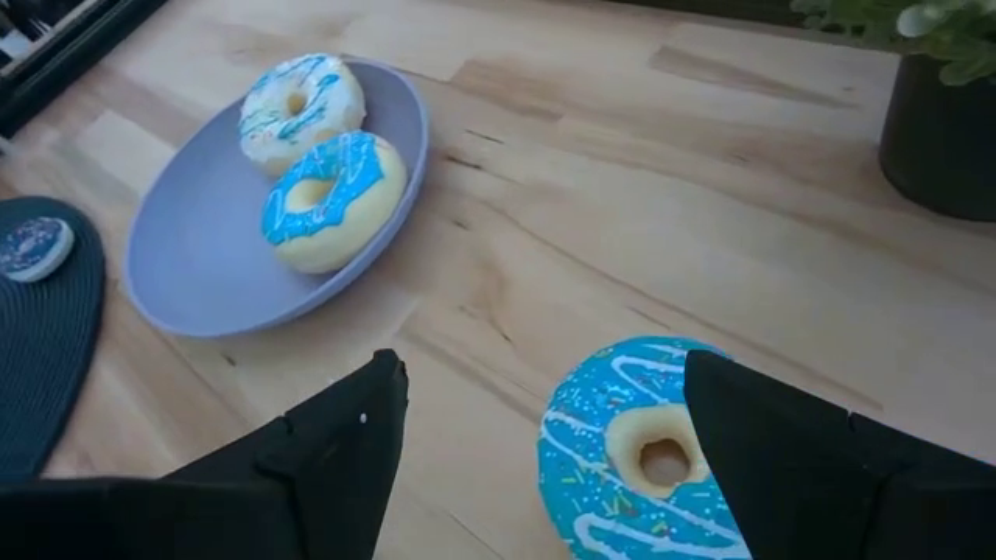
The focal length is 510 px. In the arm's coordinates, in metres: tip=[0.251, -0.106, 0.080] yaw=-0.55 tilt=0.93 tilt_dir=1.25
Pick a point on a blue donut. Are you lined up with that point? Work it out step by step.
Blue donut: pixel (617, 526)
Spot straight below the gripper: (589, 442)
Error right in the image ~ 0.006 m
Error up in the image ~ -0.025 m
Image right, in the arm's axes = (cos(yaw), sin(yaw)) = (cos(-0.55), sin(-0.55)) = (0.853, -0.523)
Image up, in the arm's axes = (-sin(yaw), cos(yaw)) = (0.523, 0.853)
Move = error right * image right + error up * image up = 0.006 * (0.853, -0.523) + (-0.025) * (0.523, 0.853) = (-0.008, -0.024) m
Goal = tip + move = (0.251, -0.106) + (-0.008, -0.024) = (0.243, -0.130) m
Distance to move = sqrt((-0.008)**2 + (-0.024)**2) = 0.025 m
Lined up (within 0.02 m)? 0.025 >= 0.02, so no
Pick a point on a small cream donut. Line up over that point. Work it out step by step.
Small cream donut: pixel (302, 106)
Spot straight below the gripper: (589, 442)
Error right in the image ~ -0.153 m
Error up in the image ~ 0.206 m
Image right, in the arm's axes = (cos(yaw), sin(yaw)) = (cos(-0.55), sin(-0.55)) = (0.853, -0.523)
Image up, in the arm's axes = (-sin(yaw), cos(yaw)) = (0.523, 0.853)
Move = error right * image right + error up * image up = -0.153 * (0.853, -0.523) + 0.206 * (0.523, 0.853) = (-0.023, 0.256) m
Goal = tip + move = (0.251, -0.106) + (-0.023, 0.256) = (0.228, 0.150) m
Distance to move = sqrt((-0.023)**2 + 0.256**2) = 0.257 m
Lined up before the move (within 0.02 m)? 0.257 >= 0.02, so no
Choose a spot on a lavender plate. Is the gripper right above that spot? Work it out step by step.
Lavender plate: pixel (212, 287)
Spot straight below the gripper: (589, 442)
Error right in the image ~ -0.207 m
Error up in the image ~ 0.104 m
Image right, in the arm's axes = (cos(yaw), sin(yaw)) = (cos(-0.55), sin(-0.55)) = (0.853, -0.523)
Image up, in the arm's axes = (-sin(yaw), cos(yaw)) = (0.523, 0.853)
Move = error right * image right + error up * image up = -0.207 * (0.853, -0.523) + 0.104 * (0.523, 0.853) = (-0.122, 0.197) m
Goal = tip + move = (0.251, -0.106) + (-0.122, 0.197) = (0.129, 0.091) m
Distance to move = sqrt((-0.122)**2 + 0.197**2) = 0.232 m
Lined up (within 0.02 m)? 0.232 >= 0.02, so no
